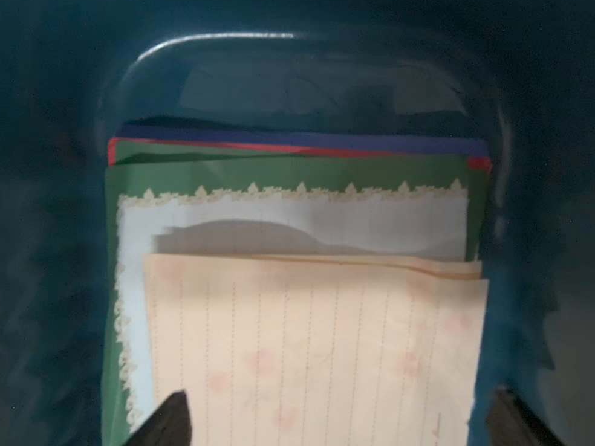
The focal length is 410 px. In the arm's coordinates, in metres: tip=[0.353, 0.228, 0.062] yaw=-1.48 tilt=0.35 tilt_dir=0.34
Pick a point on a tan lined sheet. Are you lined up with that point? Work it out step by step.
Tan lined sheet: pixel (321, 378)
Going straight down, the gripper lands at: (355, 351)
Offset right in the picture: about -0.010 m
Offset up in the picture: about -0.009 m
Picture right, in the arm's axes = (cos(yaw), sin(yaw)) = (cos(-1.48), sin(-1.48)) = (0.091, -0.996)
Picture up, in the arm's axes = (-sin(yaw), cos(yaw)) = (0.996, 0.091)
Move = offset right * picture right + offset up * picture up = -0.010 * (0.091, -0.996) + (-0.009) * (0.996, 0.091) = (-0.010, 0.009) m
Target = tip + move = (0.353, 0.228) + (-0.010, 0.009) = (0.343, 0.237) m
Length of the move = sqrt((-0.010)^2 + 0.009^2) = 0.013 m
Lined up (within 0.02 m)? 0.013 < 0.02, so yes
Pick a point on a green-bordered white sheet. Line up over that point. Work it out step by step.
Green-bordered white sheet: pixel (290, 213)
Going straight down, the gripper lands at: (355, 351)
Offset right in the picture: about -0.019 m
Offset up in the picture: about 0.040 m
Picture right, in the arm's axes = (cos(yaw), sin(yaw)) = (cos(-1.48), sin(-1.48)) = (0.091, -0.996)
Picture up, in the arm's axes = (-sin(yaw), cos(yaw)) = (0.996, 0.091)
Move = offset right * picture right + offset up * picture up = -0.019 * (0.091, -0.996) + 0.040 * (0.996, 0.091) = (0.038, 0.023) m
Target = tip + move = (0.353, 0.228) + (0.038, 0.023) = (0.391, 0.251) m
Length of the move = sqrt(0.038^2 + 0.023^2) = 0.044 m
Already lined up (within 0.02 m)? 0.044 >= 0.02, so no
